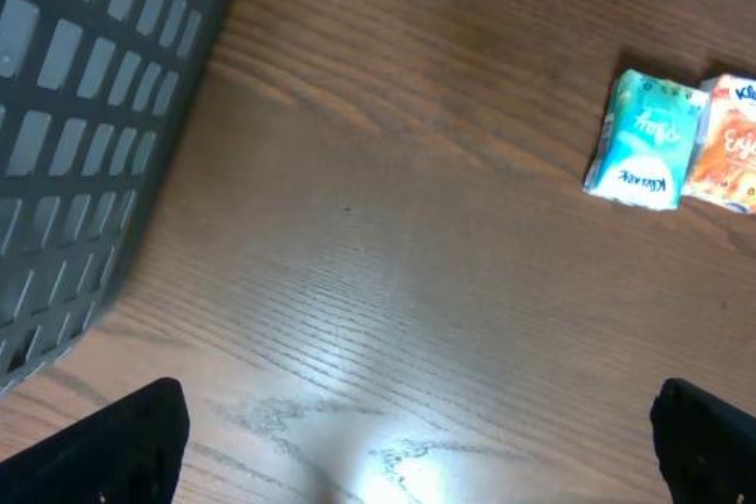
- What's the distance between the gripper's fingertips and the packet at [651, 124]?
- Distance is 10.0 in.
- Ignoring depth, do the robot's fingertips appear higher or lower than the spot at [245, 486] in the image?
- The robot's fingertips are higher in the image.
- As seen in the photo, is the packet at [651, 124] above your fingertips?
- Yes.
